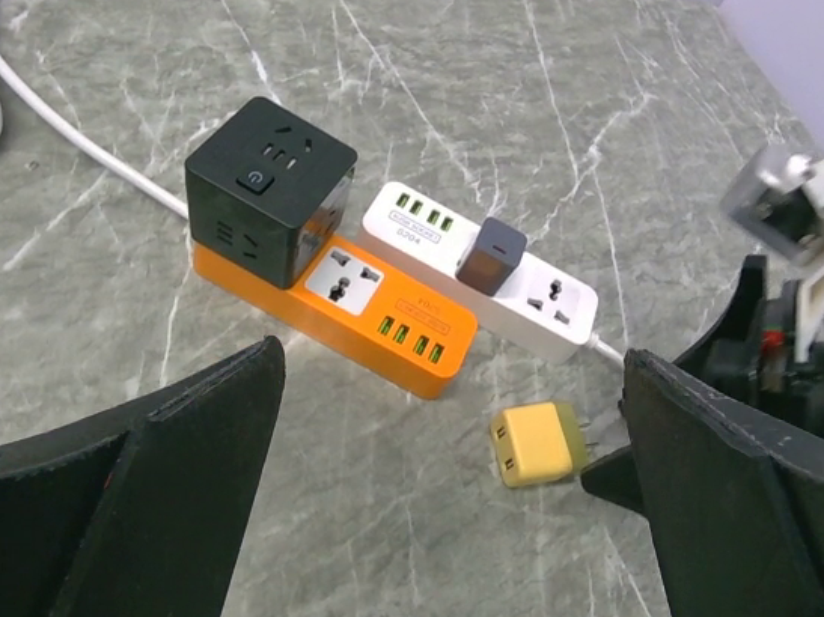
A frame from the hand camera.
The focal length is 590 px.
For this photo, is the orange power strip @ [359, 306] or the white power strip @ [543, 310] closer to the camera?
the orange power strip

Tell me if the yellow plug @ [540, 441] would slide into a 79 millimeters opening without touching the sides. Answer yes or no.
yes

